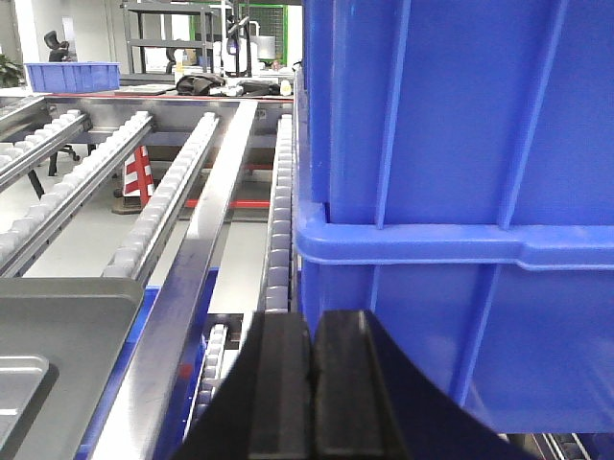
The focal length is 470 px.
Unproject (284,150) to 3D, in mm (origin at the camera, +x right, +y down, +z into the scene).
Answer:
(-46, -134, 996)

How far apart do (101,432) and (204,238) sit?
0.247 metres

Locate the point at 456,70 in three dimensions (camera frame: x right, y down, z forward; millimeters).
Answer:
(74, -72, 237)

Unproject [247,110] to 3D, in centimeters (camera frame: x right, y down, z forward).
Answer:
(-14.1, -25.2, 115.1)

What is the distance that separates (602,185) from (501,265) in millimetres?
71

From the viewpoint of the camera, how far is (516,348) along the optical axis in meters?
0.309

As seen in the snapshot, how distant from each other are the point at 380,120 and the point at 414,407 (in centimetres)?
18.7

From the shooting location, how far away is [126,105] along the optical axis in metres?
1.213

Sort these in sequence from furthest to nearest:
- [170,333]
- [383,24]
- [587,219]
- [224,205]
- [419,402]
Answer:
[224,205], [170,333], [587,219], [383,24], [419,402]

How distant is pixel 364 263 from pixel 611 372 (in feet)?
0.641

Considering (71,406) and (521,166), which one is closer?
(521,166)

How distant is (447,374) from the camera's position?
0.320 metres

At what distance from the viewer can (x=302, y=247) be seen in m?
0.258

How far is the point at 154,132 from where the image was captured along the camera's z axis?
1.235 m

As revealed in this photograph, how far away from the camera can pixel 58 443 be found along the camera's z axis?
31.0 centimetres

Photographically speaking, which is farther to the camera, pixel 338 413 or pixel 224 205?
pixel 224 205

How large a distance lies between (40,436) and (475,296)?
293 millimetres

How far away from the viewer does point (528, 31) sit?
22.6 cm

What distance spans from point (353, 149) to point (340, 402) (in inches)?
7.31

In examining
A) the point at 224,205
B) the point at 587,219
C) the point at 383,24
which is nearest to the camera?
the point at 383,24

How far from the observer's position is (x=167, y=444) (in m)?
0.298

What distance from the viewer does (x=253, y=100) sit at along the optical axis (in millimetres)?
1239

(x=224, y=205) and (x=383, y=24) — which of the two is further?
(x=224, y=205)
